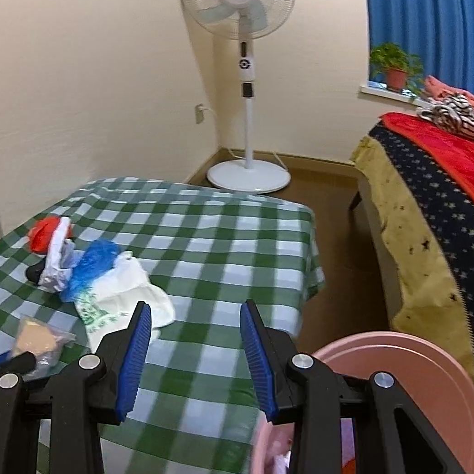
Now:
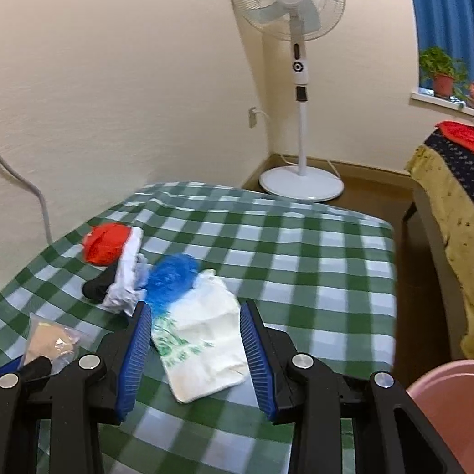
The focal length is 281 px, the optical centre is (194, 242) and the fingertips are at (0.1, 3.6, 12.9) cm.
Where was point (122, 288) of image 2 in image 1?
[50, 267]
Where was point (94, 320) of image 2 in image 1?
[35, 299]
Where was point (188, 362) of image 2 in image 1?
[105, 328]
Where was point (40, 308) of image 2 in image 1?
out of view
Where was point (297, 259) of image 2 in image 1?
[212, 241]
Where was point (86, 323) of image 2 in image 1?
[28, 302]
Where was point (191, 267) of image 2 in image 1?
[110, 249]
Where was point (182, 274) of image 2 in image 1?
[102, 255]
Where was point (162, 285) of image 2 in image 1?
[86, 265]
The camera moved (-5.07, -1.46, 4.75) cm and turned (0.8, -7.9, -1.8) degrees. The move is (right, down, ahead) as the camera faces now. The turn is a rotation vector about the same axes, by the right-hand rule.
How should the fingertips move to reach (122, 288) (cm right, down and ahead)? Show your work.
Match in image 1: (50, 267)
Lens distortion: too large to triangulate
Depth: about 23.7 cm
Right of the camera: about -6.3 cm
Down from the camera: about 4.0 cm
Offset = (right, down, depth) - fingertips = (-6.3, 4.0, 23.7) - (0.1, 3.6, 12.9) = (-6.4, 0.4, 10.8) cm
If I closed now, would that point be between the fingertips? no
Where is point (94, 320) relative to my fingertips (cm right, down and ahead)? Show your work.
Match in image 1: (35, 299)
Lens distortion: too large to triangulate
Depth: about 28.9 cm
Right of the camera: about -11.1 cm
Down from the camera: about 8.7 cm
Offset = (right, down, depth) - fingertips = (-11.1, 8.7, 28.9) - (0.1, 3.6, 12.9) = (-11.2, 5.1, 16.0) cm
If I closed now, would that point be between the fingertips? no
